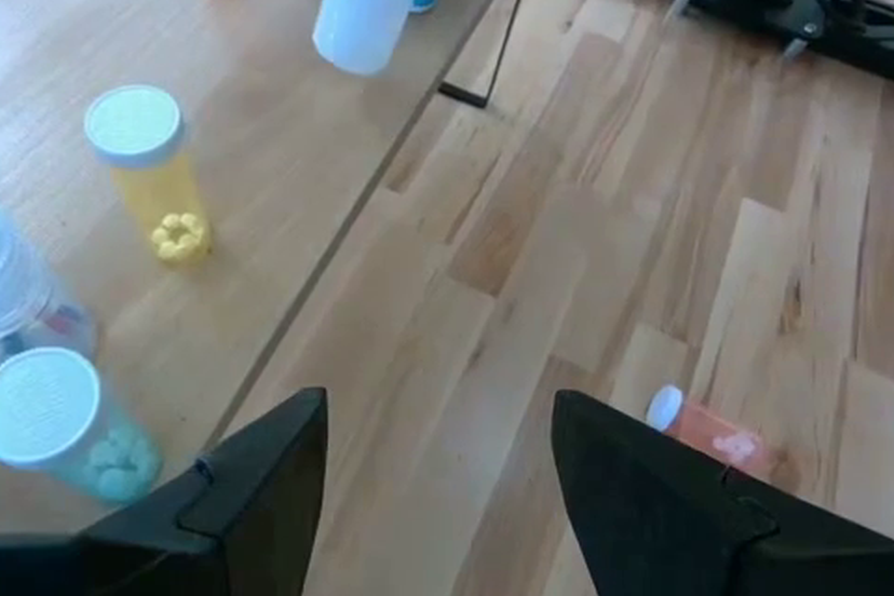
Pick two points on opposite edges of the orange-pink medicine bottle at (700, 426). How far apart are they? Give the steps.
Actual size ≈ 8.2 cm
Opposite edges: (651, 400), (771, 464)
Apparent size = √((771 − 651)² + (464 − 400)²) = 136 px
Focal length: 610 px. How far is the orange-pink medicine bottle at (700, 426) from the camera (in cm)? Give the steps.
Depth = focal length × actual size ÷ apparent size = 610 × 8.2 ÷ 136 = 36.8 cm
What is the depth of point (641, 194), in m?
0.441
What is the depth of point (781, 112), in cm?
49.4
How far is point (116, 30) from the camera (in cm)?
26.7
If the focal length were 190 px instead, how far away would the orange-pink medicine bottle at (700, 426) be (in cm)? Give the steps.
Depth = focal length × actual size ÷ apparent size = 190 × 8.2 ÷ 136 = 11.5 cm
